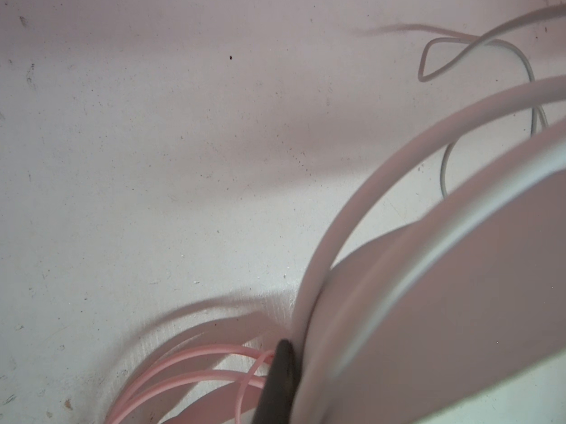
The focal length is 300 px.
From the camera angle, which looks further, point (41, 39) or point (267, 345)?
point (267, 345)

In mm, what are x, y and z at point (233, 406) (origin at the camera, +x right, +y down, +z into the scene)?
(-33, 122, 219)

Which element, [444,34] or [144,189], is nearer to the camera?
[144,189]

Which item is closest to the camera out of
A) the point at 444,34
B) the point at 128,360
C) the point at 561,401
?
the point at 128,360

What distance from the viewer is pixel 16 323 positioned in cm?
22.0

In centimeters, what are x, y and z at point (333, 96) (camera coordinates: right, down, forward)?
(4.4, -9.4, 25.3)

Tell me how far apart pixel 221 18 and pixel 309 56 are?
73 mm

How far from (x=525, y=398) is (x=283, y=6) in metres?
0.502

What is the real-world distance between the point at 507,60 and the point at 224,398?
1.295ft

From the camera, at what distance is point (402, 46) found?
0.263 metres

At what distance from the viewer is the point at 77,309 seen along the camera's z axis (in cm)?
22.9

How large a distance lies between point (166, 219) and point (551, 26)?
17.20 inches

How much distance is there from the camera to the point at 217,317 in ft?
0.843

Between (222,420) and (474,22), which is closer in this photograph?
(222,420)

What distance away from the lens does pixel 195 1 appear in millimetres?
214

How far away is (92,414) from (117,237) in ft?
0.411

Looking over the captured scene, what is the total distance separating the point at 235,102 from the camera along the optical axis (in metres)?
0.233

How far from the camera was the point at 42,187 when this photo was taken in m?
0.210

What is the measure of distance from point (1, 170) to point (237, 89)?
6.35 inches

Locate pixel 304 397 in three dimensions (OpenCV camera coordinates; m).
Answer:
(0.005, 0.035, 0.065)

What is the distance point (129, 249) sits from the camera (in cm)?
23.1

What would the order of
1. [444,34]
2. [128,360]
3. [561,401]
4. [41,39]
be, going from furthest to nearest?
[561,401]
[444,34]
[128,360]
[41,39]

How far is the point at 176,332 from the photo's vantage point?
0.250 metres
